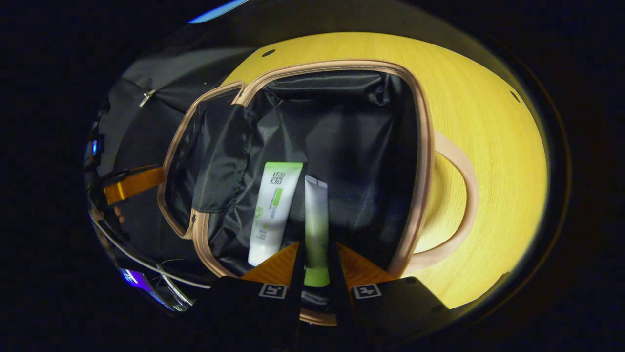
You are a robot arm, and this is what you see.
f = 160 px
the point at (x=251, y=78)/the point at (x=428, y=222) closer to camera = point at (x=428, y=222)
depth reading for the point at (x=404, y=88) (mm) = 121
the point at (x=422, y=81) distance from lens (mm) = 172
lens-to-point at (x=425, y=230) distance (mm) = 144
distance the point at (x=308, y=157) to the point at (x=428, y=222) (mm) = 177
